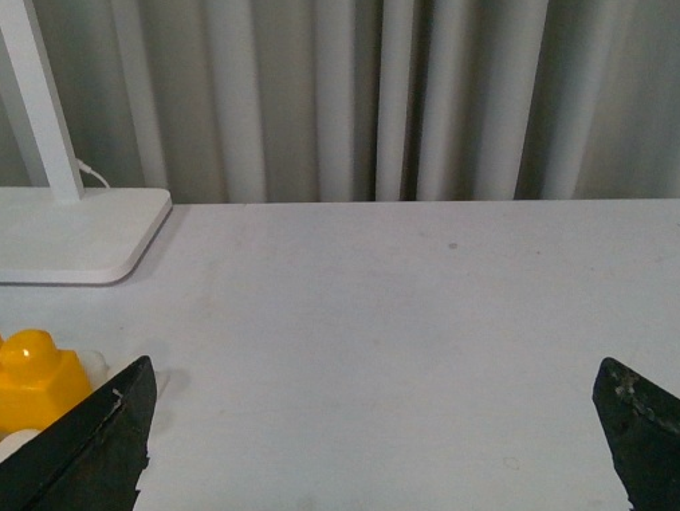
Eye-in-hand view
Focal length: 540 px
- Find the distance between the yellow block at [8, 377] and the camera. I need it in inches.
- Approximately 10.2 inches.
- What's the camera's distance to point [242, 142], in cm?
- Estimated at 57.0 centimetres.
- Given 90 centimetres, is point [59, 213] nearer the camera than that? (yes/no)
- yes
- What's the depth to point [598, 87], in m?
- I'd estimate 0.526 metres.
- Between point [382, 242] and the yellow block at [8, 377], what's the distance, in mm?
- Roughly 319 millimetres in a straight line.
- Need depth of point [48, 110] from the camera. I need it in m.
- It's 0.466 metres away.
